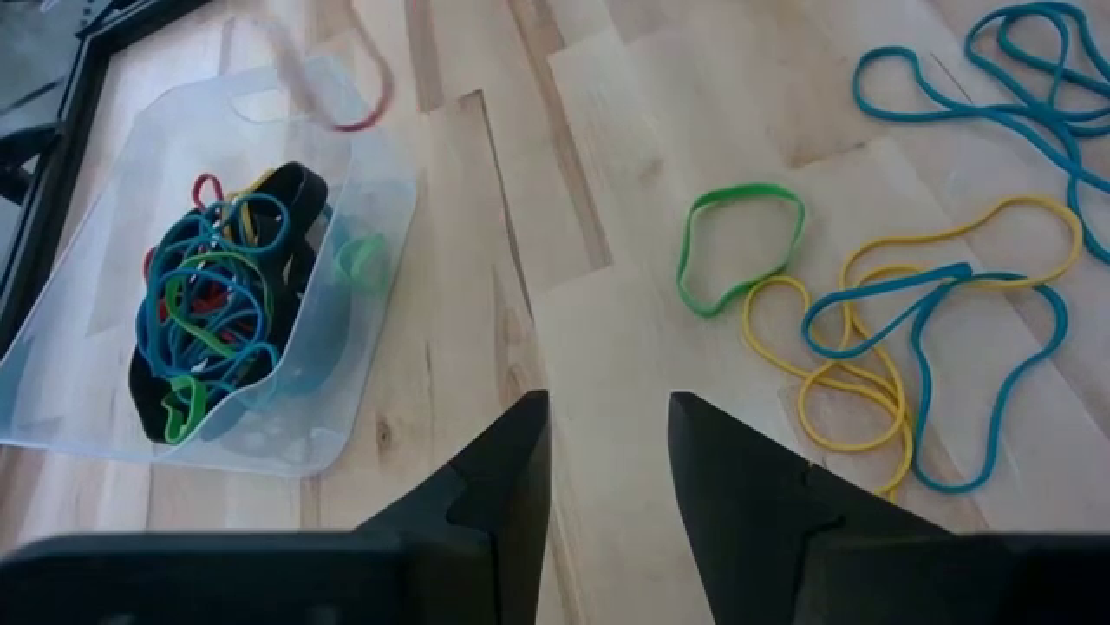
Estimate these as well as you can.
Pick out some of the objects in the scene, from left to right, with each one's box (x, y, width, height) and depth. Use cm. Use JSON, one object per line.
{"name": "clear plastic container", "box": [0, 68, 416, 409], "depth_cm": 36.3}
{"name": "green rubber band", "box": [161, 375, 47, 69], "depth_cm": 26.2}
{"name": "green rubber band", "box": [165, 252, 107, 106], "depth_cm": 28.1}
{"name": "green rubber band", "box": [336, 234, 54, 61], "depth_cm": 30.4}
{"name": "green rubber band", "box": [676, 182, 130, 136], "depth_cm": 25.3}

